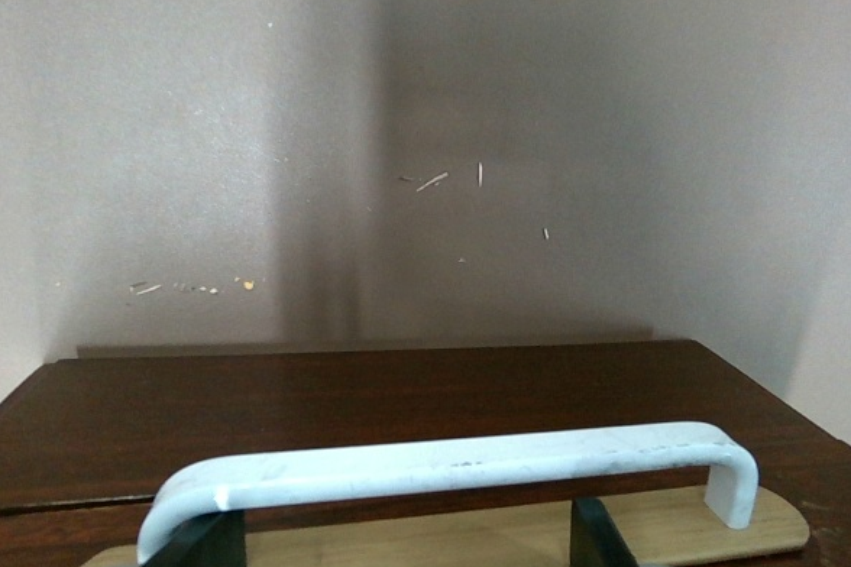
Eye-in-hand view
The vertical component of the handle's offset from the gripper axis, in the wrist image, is 0.022 m up.
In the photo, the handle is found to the left of the gripper.
